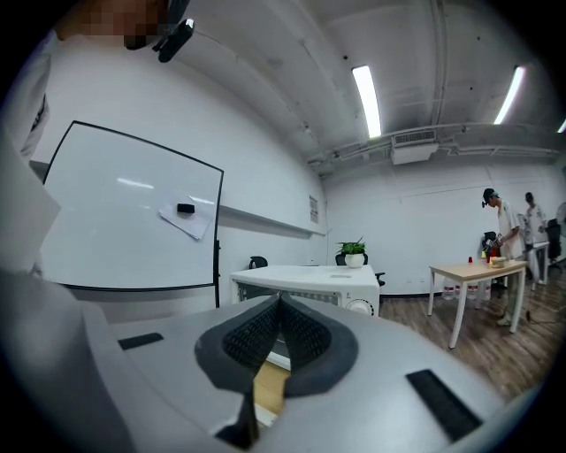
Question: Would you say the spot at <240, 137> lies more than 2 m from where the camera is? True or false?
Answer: False

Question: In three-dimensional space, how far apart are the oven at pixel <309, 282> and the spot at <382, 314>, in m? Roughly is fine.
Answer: Somewhere around 2.46 m.

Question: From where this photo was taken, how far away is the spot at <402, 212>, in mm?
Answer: About 2186 mm from the camera.

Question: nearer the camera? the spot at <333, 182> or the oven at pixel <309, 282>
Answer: The oven at pixel <309, 282> is closer.

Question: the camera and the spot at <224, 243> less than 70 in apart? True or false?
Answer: True

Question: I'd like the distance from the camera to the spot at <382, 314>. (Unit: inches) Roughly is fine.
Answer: About 65 in from the camera.

